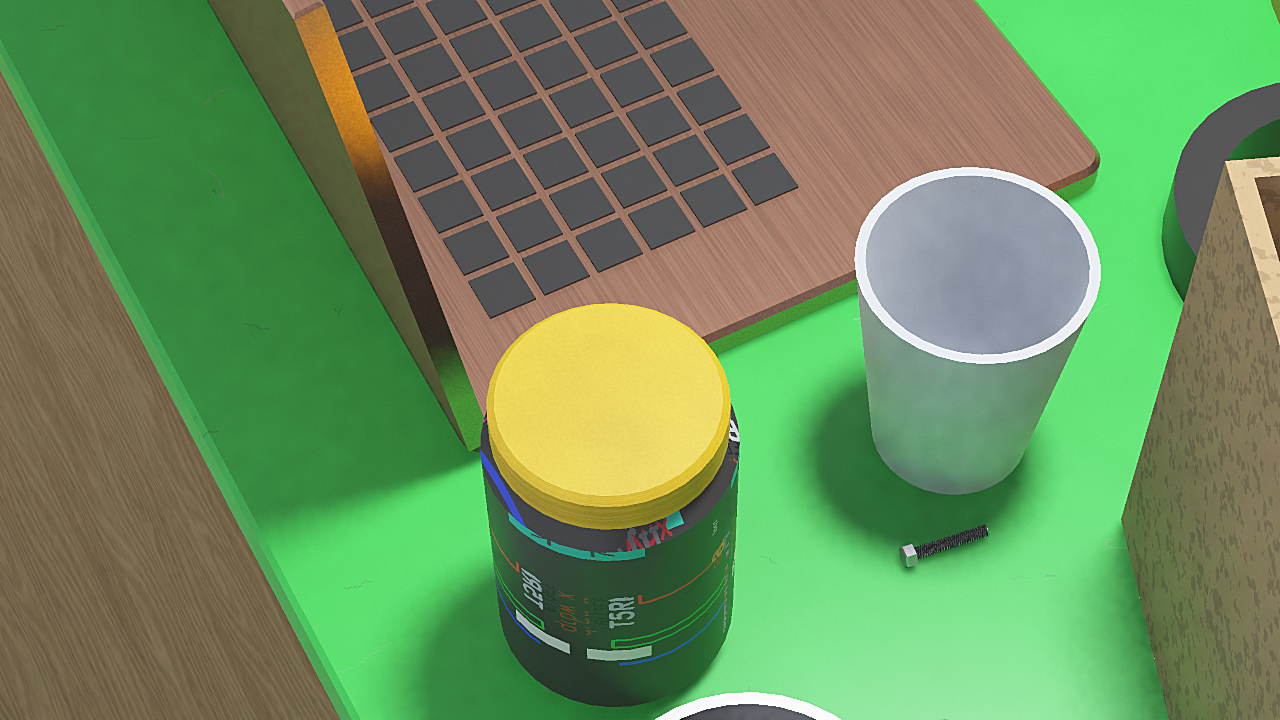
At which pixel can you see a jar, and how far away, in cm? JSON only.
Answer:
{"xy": [612, 502], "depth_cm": 61.7}

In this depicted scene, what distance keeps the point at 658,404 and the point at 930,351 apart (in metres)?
0.087

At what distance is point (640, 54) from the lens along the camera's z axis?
0.835 metres

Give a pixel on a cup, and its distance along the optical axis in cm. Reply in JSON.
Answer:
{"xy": [970, 297], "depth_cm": 74.7}

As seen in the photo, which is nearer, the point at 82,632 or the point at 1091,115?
the point at 1091,115

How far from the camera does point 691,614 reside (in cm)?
67.4

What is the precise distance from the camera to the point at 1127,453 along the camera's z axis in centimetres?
75.6

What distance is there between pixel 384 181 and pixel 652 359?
0.083 metres

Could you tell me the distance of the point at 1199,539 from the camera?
656 millimetres

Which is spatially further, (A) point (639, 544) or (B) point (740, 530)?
(B) point (740, 530)

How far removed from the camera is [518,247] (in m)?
0.787

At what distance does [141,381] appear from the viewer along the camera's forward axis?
1.895 metres

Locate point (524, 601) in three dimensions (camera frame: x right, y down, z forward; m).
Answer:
(-0.031, 0.066, 0.672)

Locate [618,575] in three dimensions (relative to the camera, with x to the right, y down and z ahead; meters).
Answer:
(-0.006, 0.056, 0.641)

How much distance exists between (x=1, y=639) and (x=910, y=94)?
3.708 ft

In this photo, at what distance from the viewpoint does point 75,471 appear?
1849mm

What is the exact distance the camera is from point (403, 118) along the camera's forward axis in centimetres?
81.8

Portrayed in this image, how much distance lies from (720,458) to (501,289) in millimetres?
165

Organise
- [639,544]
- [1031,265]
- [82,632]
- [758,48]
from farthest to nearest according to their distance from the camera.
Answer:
[82,632] → [758,48] → [1031,265] → [639,544]
